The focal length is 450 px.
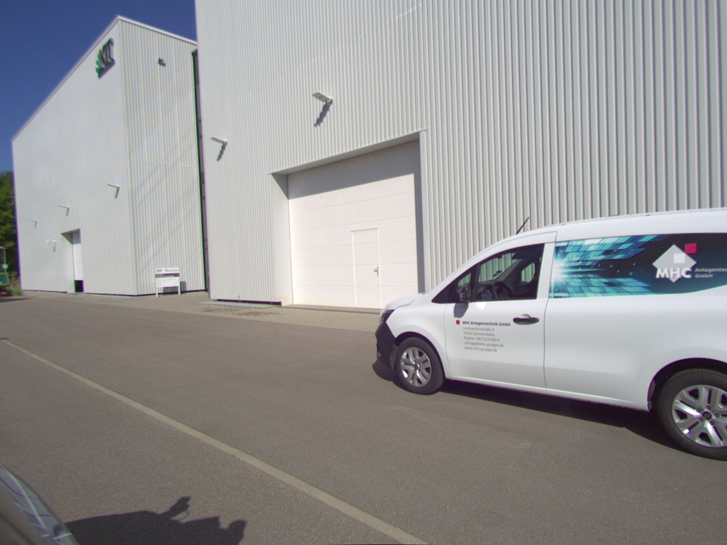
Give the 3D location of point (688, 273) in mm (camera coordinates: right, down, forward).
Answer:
(2413, 8, 3256)

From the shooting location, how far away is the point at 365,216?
13129 mm

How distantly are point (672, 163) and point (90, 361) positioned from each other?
418 inches

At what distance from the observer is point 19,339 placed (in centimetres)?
1228

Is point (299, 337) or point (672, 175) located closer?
point (672, 175)

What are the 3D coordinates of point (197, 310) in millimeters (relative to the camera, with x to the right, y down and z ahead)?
(-5777, 1307, 16181)

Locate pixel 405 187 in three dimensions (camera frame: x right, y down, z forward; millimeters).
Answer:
(1137, -2192, 12022)

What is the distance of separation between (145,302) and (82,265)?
12012 millimetres

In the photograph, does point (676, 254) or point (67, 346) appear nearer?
point (676, 254)

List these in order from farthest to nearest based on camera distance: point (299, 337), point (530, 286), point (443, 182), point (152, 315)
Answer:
point (152, 315)
point (443, 182)
point (299, 337)
point (530, 286)

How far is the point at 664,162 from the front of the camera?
7.25 meters

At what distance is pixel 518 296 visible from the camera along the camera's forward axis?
4156 mm

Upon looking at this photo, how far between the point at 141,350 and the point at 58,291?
33.0 m

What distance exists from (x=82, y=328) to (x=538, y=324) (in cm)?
1368

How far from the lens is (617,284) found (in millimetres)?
3588

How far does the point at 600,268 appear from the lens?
367cm

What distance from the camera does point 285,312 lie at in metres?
14.0

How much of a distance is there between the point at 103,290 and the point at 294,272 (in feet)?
60.8

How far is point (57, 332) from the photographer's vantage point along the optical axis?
515 inches

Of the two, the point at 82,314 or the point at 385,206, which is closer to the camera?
the point at 385,206

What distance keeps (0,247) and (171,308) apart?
56821 millimetres

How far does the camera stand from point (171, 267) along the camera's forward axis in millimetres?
26105

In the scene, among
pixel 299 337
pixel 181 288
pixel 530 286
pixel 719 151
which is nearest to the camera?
pixel 530 286
